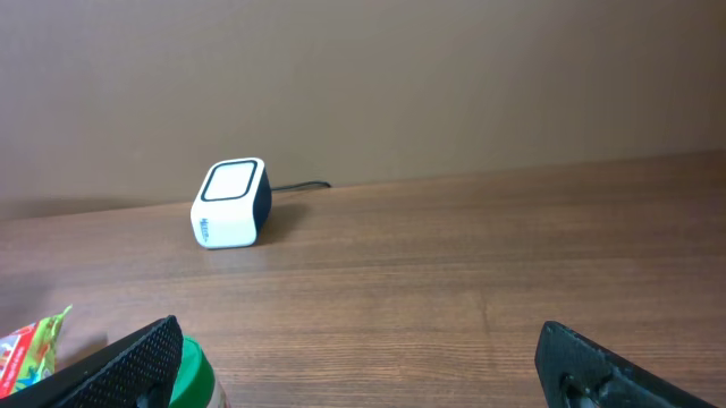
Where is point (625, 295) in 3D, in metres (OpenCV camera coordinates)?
(0.243, 0.085, 0.333)

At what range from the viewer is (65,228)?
2.148ft

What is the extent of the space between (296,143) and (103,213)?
402mm

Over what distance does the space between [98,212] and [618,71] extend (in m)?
0.92

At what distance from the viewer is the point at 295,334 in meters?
0.35

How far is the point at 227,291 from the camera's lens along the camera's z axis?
42.1cm

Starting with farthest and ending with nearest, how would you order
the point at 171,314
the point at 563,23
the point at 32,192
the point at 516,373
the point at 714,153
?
the point at 32,192, the point at 714,153, the point at 563,23, the point at 171,314, the point at 516,373

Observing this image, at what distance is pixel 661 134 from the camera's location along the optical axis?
1.847ft

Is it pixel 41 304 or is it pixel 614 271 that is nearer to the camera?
pixel 614 271

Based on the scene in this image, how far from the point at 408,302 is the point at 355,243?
0.13 metres

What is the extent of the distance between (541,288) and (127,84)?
0.66m

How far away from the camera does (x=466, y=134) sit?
588 mm

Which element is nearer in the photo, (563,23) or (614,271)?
(614,271)

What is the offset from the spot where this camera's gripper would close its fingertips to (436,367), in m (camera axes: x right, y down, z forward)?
(0.061, 0.098, 0.199)

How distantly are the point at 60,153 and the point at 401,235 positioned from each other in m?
0.64

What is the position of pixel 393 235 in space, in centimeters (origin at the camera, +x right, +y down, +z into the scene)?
(4.4, 4.3, 48.2)

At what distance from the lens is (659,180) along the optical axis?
1.674 ft

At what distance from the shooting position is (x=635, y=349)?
0.28 m

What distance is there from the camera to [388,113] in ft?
1.91

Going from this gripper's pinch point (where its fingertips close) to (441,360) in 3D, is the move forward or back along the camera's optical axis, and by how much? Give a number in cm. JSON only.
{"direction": "forward", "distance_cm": 20.5}

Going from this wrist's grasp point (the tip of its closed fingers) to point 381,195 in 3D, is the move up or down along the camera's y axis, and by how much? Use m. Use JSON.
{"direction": "up", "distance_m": 0.046}

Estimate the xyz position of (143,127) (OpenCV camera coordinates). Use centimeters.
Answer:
(-37.0, -12.9, 62.5)

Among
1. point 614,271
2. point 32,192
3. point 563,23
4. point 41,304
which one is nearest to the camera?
point 614,271

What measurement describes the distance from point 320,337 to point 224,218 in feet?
0.76

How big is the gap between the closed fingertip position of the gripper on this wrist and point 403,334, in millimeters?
253

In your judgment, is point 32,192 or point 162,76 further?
point 32,192

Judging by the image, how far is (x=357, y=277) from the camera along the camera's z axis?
413mm
